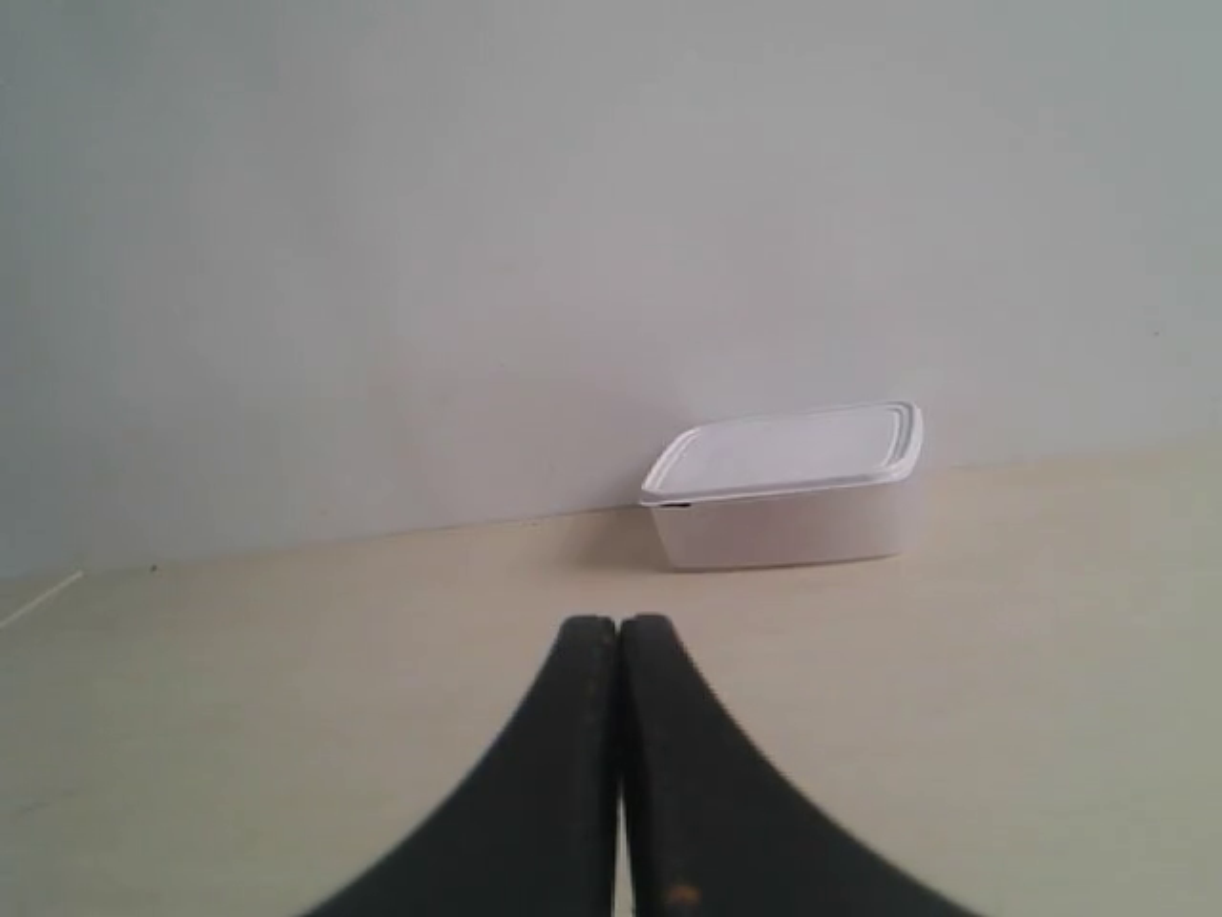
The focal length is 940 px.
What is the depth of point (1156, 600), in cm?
48.4
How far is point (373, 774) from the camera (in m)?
0.522
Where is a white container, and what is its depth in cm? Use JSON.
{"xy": [787, 488], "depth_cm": 60.5}
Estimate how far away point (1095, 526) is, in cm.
56.8
